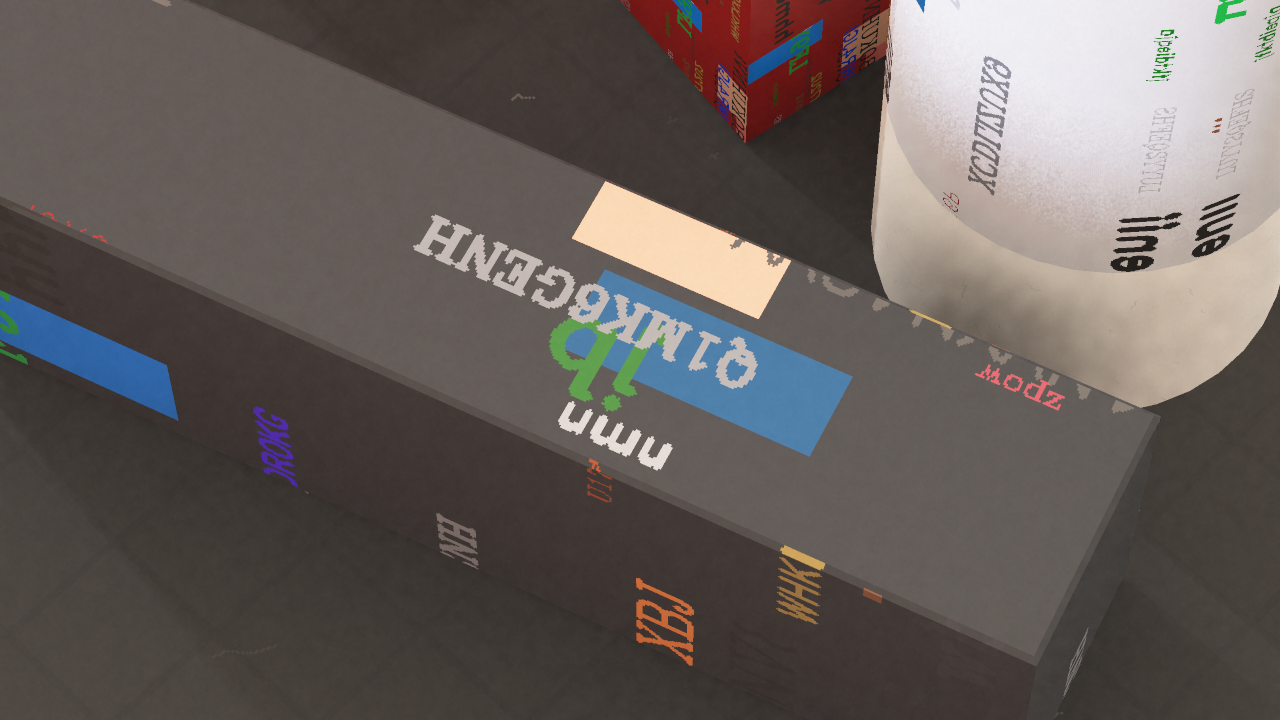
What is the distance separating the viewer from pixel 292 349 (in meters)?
0.55

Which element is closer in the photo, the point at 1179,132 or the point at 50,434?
the point at 1179,132

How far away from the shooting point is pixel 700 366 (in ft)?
1.77

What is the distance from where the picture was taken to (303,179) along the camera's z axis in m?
0.55

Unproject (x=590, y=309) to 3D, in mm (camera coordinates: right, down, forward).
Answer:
(-6, -7, 543)

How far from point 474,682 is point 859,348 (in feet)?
0.24

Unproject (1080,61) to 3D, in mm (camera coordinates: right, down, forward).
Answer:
(54, -37, 512)

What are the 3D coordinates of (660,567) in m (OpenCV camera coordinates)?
(0.003, 0.027, 0.548)

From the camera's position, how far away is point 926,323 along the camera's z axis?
1.778 ft

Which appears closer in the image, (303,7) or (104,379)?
(104,379)

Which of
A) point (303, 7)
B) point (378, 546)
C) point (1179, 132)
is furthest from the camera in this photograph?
point (303, 7)

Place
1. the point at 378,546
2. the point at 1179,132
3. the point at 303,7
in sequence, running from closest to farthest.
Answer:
the point at 1179,132 < the point at 378,546 < the point at 303,7

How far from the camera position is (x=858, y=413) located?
53.6 cm

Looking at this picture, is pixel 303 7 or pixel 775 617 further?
pixel 303 7

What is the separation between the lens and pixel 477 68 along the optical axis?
61.8cm

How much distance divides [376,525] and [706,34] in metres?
0.09

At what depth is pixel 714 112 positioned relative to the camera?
614 mm

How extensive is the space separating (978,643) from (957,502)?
0.02 meters

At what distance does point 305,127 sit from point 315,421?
1.56 inches

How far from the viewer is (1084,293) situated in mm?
560

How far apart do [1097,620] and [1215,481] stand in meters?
0.03

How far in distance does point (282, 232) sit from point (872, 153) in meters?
0.10

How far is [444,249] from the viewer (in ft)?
1.80
